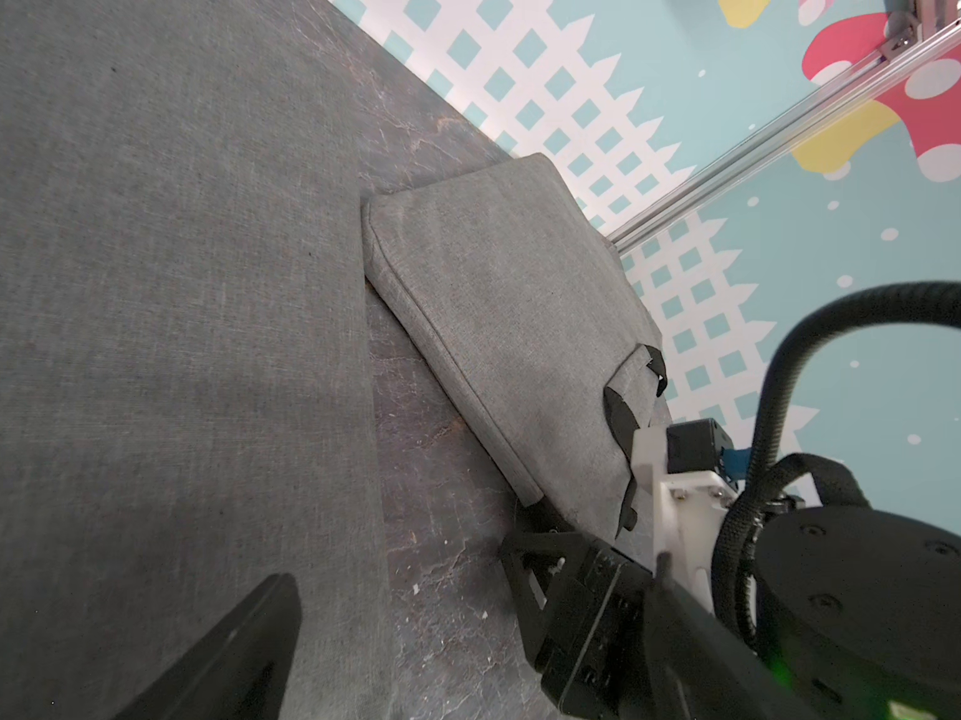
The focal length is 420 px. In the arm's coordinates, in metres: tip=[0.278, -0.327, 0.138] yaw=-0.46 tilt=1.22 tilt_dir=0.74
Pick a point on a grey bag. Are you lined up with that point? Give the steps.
Grey bag: pixel (497, 276)
Where the gripper would land, going straight down: (297, 625)
Offset right in the picture ≈ 0.120 m
Offset up in the picture ≈ 0.242 m
Picture right, in the arm's axes = (cos(yaw), sin(yaw)) = (cos(-0.46), sin(-0.46)) = (0.896, -0.444)
Picture up, in the arm's axes = (-sin(yaw), cos(yaw)) = (0.444, 0.896)
Move = offset right × picture right + offset up × picture up = 0.120 × (0.896, -0.444) + 0.242 × (0.444, 0.896) = (0.215, 0.164) m
Target = tip + move = (0.278, -0.327) + (0.215, 0.164) = (0.493, -0.163) m
Distance to move = √(0.215² + 0.164²) = 0.270 m
Lined up (within 0.02 m)? 0.270 ≥ 0.02, so no
